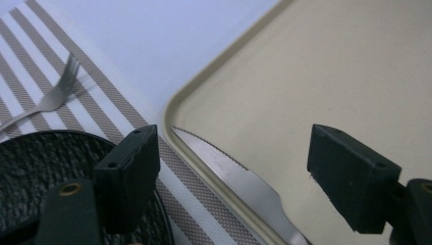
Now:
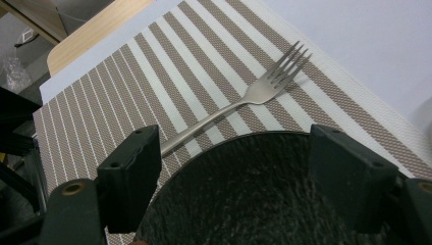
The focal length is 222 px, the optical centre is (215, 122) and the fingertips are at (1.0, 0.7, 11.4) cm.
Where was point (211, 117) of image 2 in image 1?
[3, 126]
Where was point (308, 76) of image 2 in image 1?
[96, 82]
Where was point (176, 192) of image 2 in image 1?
out of view
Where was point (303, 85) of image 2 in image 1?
[90, 90]
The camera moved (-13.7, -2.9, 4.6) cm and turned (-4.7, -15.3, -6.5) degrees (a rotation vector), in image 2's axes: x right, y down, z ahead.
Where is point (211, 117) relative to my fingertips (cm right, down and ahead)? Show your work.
In image 1: (3, 126)
Lens distortion: small
Without the rotation = (3, 126) rotated by (4.7, 15.3, 6.5) degrees = (96, 92)
Shift in x = 96 − 211 = -115 px
Pixels from centre = 96 − 215 = -119 px
Depth = (focal length × move right − pixels from centre × move ahead) ÷ shift = (222 × (-13.7) − (-119) × 4.6) ÷ (-115) = (-3041.4 − (-547.4)) ÷ (-115) = -2494 ÷ (-115) = 21.7 cm
Right of the camera = (x − centre x) × depth ÷ focal length = (211 − 215) × 21.7 ÷ 222 = -0.4 cm
Down from the camera = (y − centre y) × depth ÷ focal length = (117 − 122) × 21.7 ÷ 222 = -0.5 cm
Offset = (right, down, depth) − fingertips = (-0.4, -0.5, 21.7) − (1.0, 0.7, 11.4) = (-1.4, -1.2, 10.3) cm
Between the fingers? no
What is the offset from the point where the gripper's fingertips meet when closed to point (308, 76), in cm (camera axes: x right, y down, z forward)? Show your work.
In image 1: (96, 82)
Lens distortion: small
Without the rotation = (96, 82) rotated by (4.7, 15.3, 6.5) degrees = (168, 58)
Shift in x = 168 − 308 = -140 px
Pixels from centre = 168 − 215 = -47 px
Depth = (focal length × move right − pixels from centre × move ahead) ÷ shift = (222 × (-13.7) − (-47) × 4.6) ÷ (-140) = (-3041.4 − (-216.2)) ÷ (-140) = -2825.2 ÷ (-140) = 20.2 cm
Right of the camera = (x − centre x) × depth ÷ focal length = (308 − 215) × 20.2 ÷ 222 = 8.5 cm
Down from the camera = (y − centre y) × depth ÷ focal length = (76 − 122) × 20.2 ÷ 222 = -4.2 cm
Offset = (right, down, depth) − fingertips = (8.5, -4.2, 20.2) − (1.0, 0.7, 11.4) = (7.5, -4.9, 8.8) cm
Between the fingers? no
